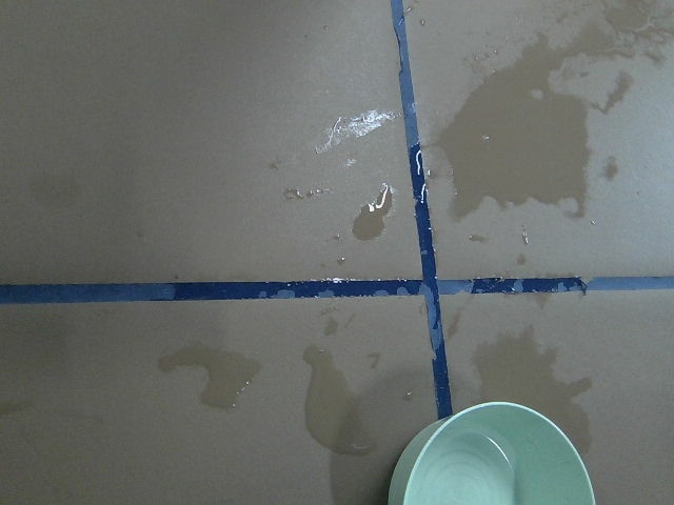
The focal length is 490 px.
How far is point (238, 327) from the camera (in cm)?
27.8
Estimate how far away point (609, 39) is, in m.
0.428
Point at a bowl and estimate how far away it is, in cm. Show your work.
Pixel: (497, 452)
Edge pixels: (402, 453), (577, 453)
Apparent size = 577 - 402 = 175 px
True size ≈ 10.0 cm
Depth = focal length × true size / apparent size = 490 × 10.0 / 175 = 28.0 cm
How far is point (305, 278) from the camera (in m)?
0.296
